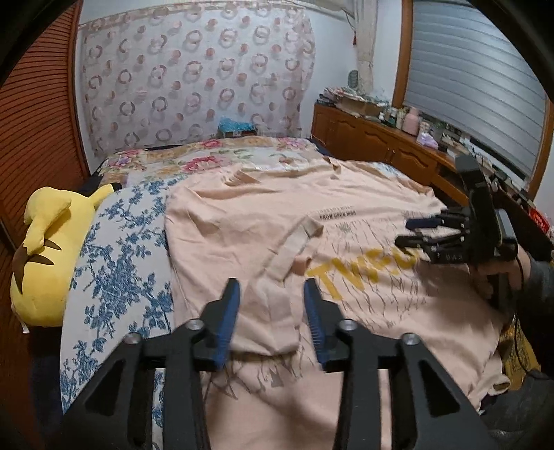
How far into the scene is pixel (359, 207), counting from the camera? Approximately 30.4cm.
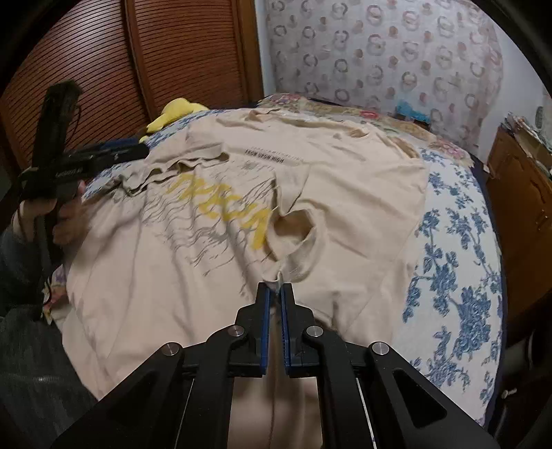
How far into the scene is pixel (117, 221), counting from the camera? Approximately 19.7cm.
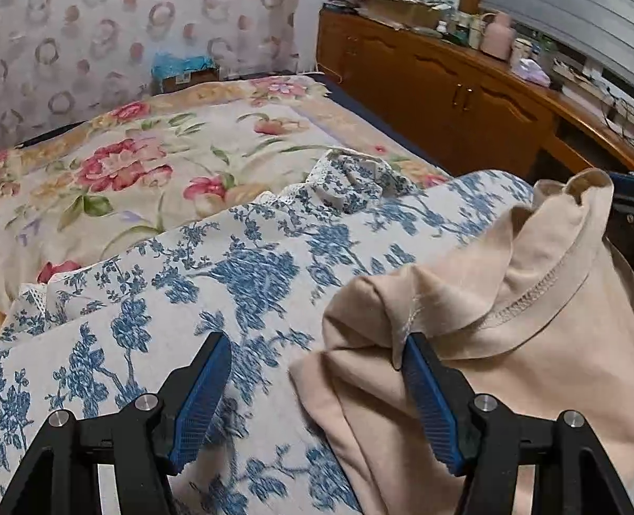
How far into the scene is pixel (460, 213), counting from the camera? Approximately 23.5cm.
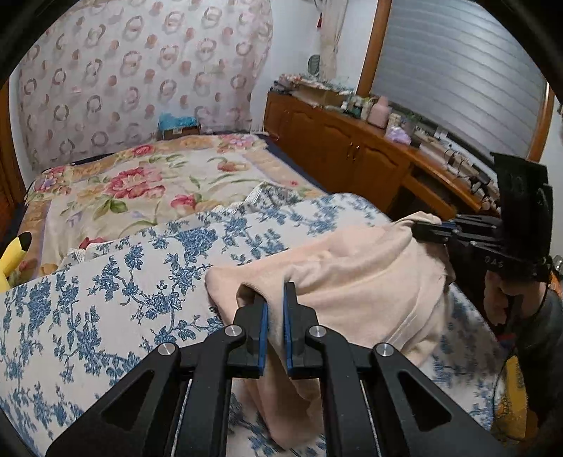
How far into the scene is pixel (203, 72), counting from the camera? Approximately 129.9cm.
